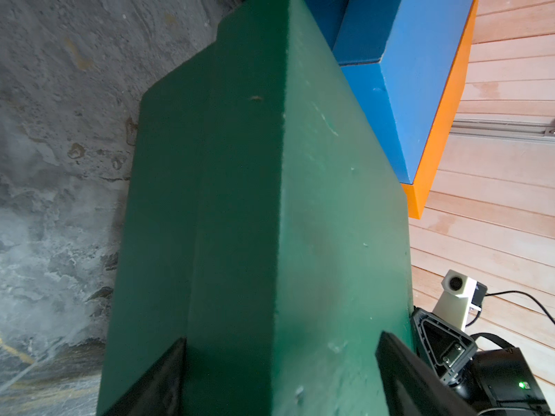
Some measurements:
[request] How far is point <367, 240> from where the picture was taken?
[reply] 0.151 metres.
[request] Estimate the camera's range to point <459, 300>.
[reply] 0.316 metres.
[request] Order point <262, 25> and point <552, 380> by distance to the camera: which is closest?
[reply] Point <262, 25>.
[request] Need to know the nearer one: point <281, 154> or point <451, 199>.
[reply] Point <281, 154>.
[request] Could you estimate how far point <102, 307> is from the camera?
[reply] 0.170 metres.
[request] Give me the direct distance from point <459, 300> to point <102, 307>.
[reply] 0.412 metres.
